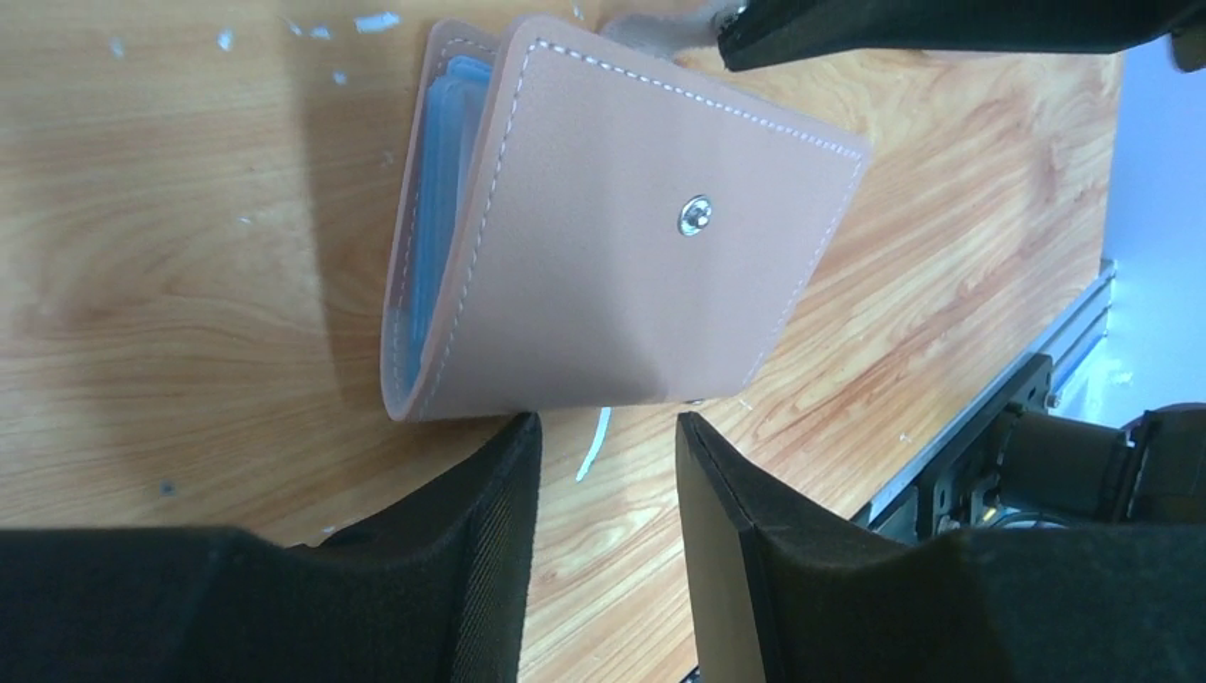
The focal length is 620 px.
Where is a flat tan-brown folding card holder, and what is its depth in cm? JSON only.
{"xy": [612, 271], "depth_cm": 12.0}
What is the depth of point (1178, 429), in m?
0.314
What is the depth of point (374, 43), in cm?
11.5
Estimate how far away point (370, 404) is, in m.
0.126
